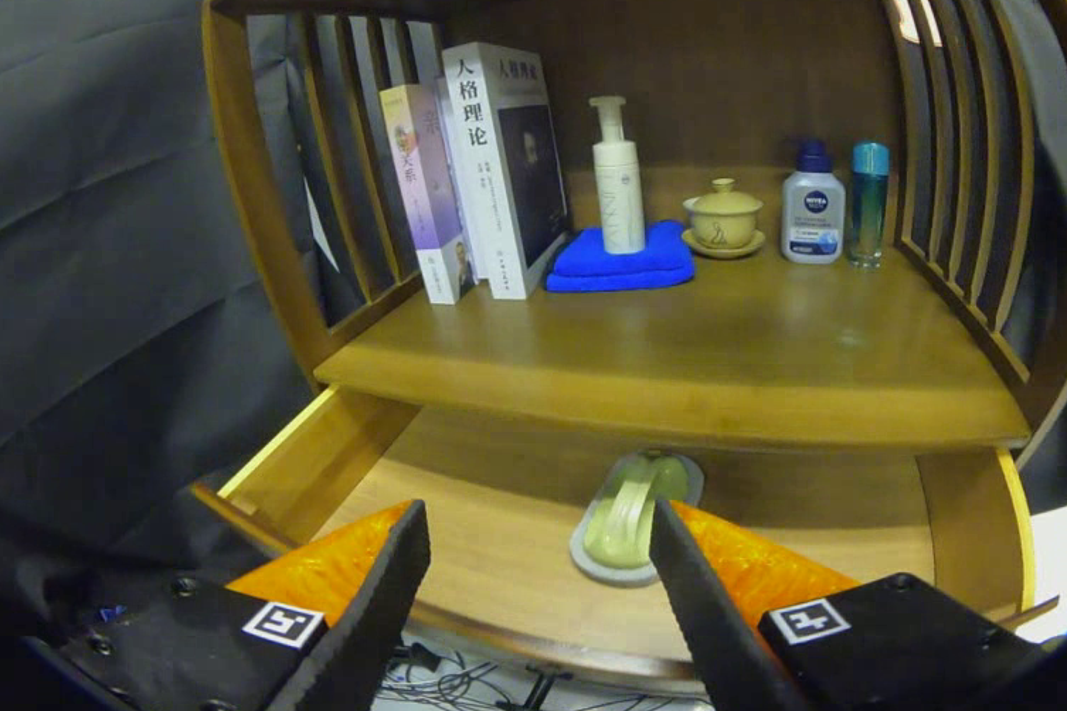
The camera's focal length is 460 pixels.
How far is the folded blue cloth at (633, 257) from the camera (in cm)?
42.3
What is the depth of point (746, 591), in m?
0.082
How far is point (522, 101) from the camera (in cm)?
38.4
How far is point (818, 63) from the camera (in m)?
0.351
